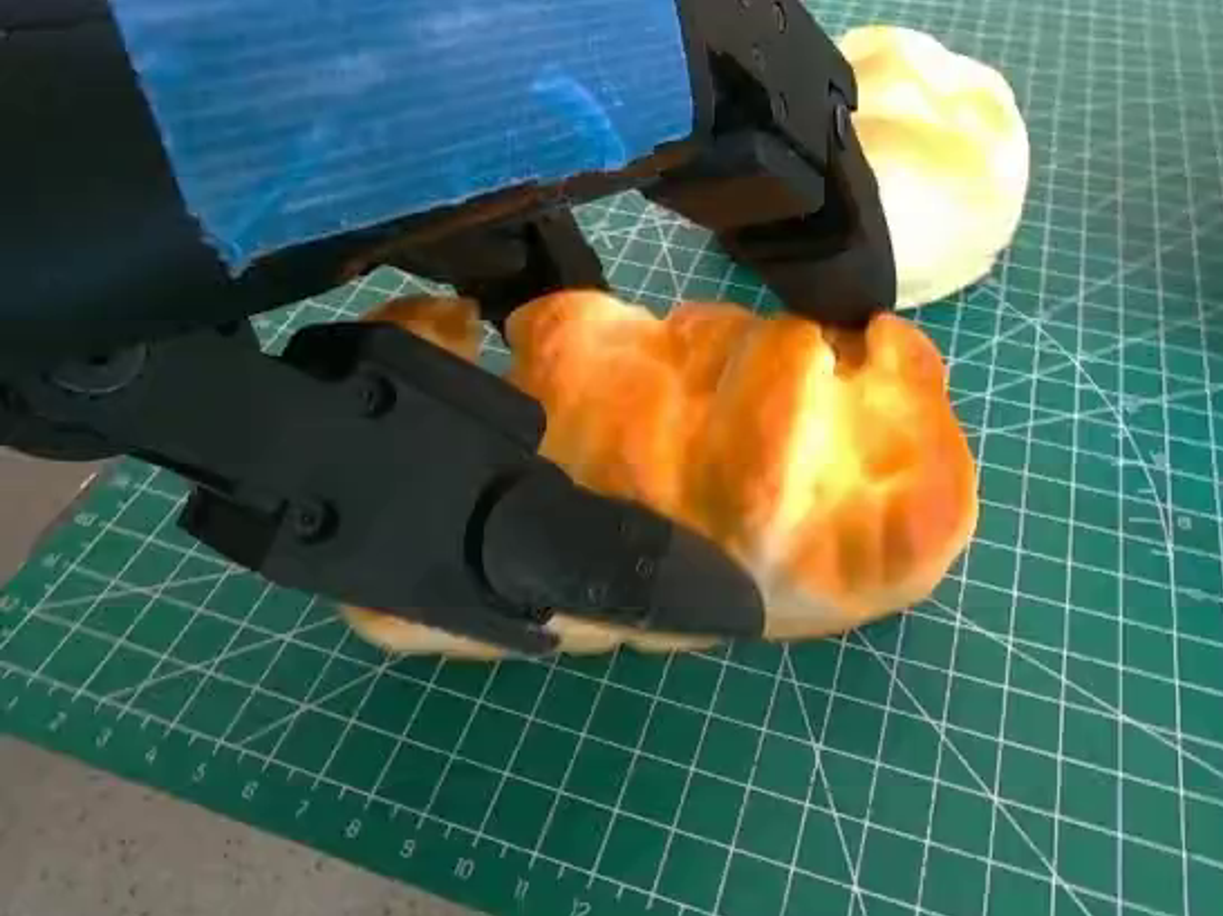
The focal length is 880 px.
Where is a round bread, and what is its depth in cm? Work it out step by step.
Position in the image: (937, 122)
Edge pixels: (918, 32), (976, 281)
Span in the image = √((976 - 918)² + (281 - 32)²) = 256 px
True span ≈ 5.9 cm
Distance = focal length · true span / span in the image = 880 · 5.9 / 256 = 20.3 cm
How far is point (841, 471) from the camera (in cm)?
13.5
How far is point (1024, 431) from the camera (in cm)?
19.0
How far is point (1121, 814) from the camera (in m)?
0.137
